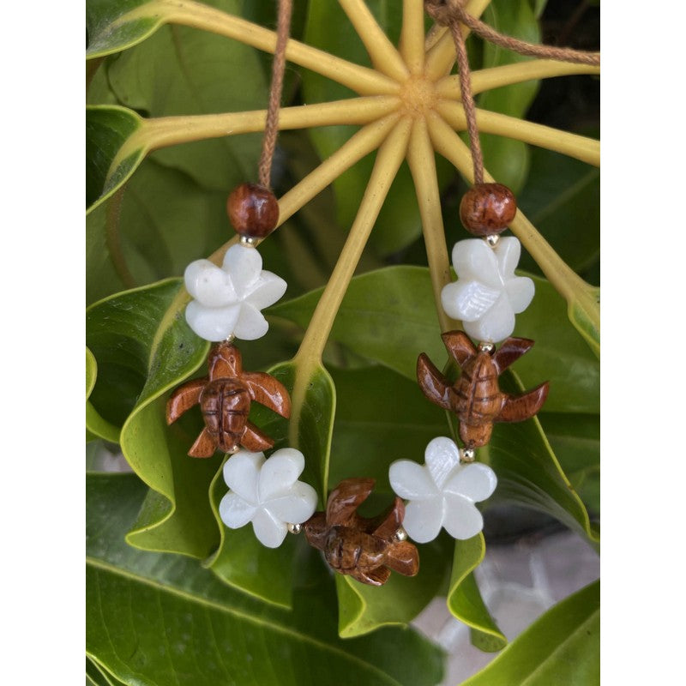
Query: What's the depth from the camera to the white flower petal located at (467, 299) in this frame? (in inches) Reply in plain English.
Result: 9.3 in from the camera.
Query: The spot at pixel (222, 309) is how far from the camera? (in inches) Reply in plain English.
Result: It's 9.4 in away.
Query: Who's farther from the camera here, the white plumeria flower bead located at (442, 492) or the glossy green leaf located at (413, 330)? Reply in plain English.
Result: The glossy green leaf lies farther out.
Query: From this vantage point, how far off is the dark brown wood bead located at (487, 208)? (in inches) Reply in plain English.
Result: The dark brown wood bead located at (487, 208) sits about 9.3 in away.
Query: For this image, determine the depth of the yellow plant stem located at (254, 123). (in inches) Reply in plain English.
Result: About 9.8 in.
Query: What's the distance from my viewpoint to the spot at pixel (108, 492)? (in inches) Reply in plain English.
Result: That's 11.5 in.
